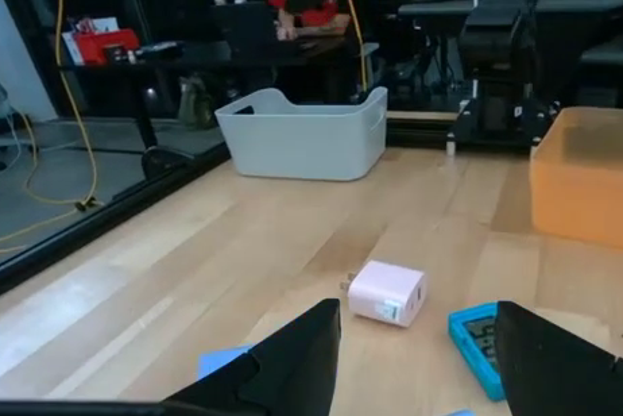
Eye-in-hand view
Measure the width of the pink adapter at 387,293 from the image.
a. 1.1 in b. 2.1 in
b. 2.1 in
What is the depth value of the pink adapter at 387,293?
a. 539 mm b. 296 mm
b. 296 mm
